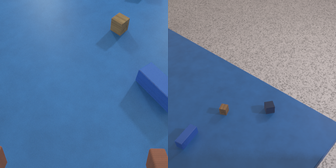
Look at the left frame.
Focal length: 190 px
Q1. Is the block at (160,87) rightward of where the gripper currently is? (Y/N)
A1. Y

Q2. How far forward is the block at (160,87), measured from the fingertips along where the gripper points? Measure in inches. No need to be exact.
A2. 6

